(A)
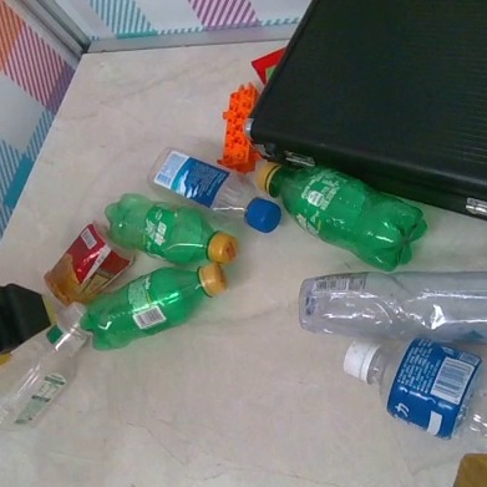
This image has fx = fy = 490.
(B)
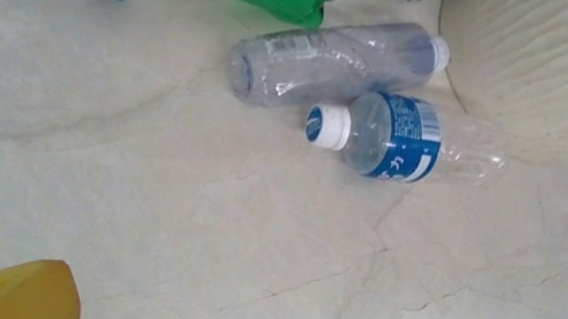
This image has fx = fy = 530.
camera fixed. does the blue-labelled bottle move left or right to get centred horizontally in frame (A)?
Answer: left
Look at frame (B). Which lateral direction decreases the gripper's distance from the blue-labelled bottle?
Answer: right
